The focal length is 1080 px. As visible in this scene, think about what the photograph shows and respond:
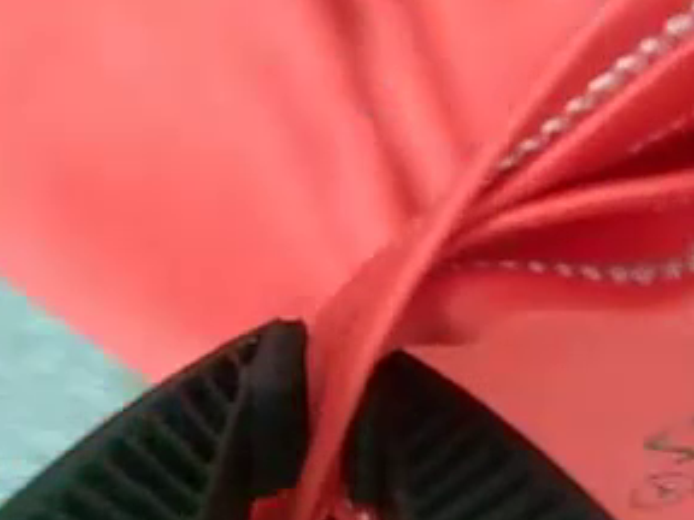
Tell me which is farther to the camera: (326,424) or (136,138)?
(136,138)

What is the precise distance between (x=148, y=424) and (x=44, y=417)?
0.11 meters

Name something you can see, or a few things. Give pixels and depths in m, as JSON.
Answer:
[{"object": "red shirt", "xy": [184, 85], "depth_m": 0.181}]

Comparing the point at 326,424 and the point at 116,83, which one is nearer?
the point at 326,424

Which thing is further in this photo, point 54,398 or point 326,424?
point 54,398

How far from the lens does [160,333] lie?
19.6cm

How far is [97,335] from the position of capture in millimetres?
199

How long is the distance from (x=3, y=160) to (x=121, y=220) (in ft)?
0.07

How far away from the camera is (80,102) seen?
0.18 meters

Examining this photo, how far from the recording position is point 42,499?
100 mm

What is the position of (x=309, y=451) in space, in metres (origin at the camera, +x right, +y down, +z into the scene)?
(-0.004, 0.021, 0.125)

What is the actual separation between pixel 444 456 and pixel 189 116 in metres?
0.09

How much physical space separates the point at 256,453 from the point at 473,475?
0.03 meters

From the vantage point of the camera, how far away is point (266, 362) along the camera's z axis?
12.6 cm

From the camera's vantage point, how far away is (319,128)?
0.18 m

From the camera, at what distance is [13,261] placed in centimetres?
19.8

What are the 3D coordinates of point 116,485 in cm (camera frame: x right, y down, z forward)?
(-2.1, 2.1, 10.3)

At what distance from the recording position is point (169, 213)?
0.622ft
